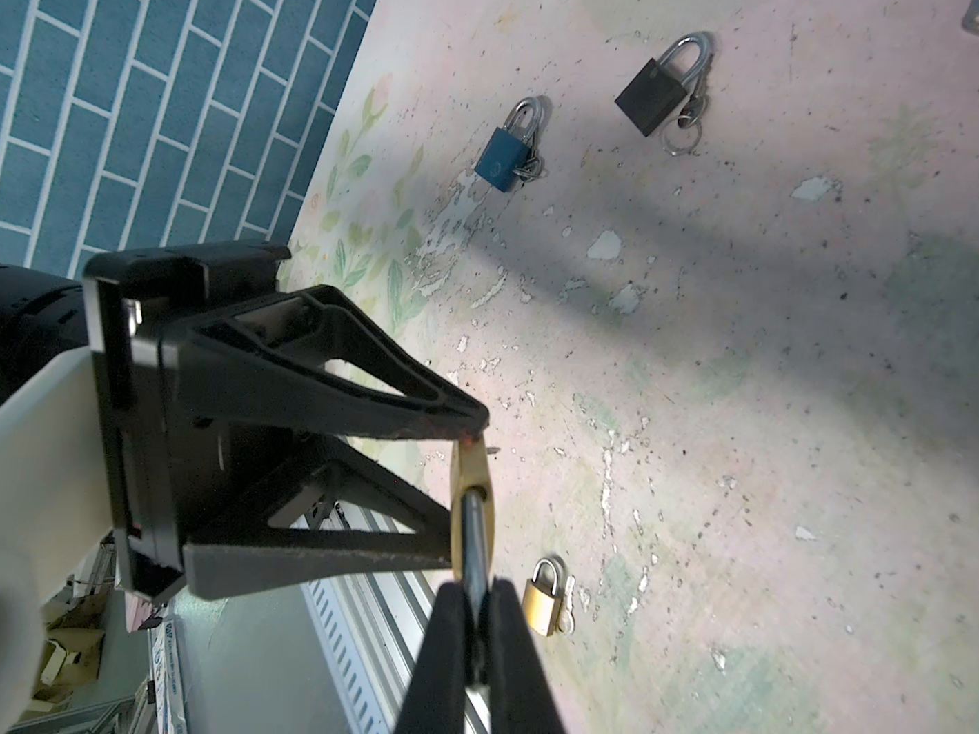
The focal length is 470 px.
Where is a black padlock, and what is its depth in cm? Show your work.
Position in the image: (655, 94)
Edge pixels: (651, 58), (688, 96)
Size in pixels = sqrt((688 - 651)**2 + (96 - 58)**2) = 53 px
True size ~ 3.1 cm
Depth = focal length * true size / size in pixels = 470 * 3.1 / 53 = 27.5 cm
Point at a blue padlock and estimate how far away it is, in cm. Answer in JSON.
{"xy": [512, 160], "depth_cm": 33.1}
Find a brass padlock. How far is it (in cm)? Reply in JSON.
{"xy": [544, 597], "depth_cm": 25.5}
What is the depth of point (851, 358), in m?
0.185
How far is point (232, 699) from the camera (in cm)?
51.3
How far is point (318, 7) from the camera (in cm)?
60.9
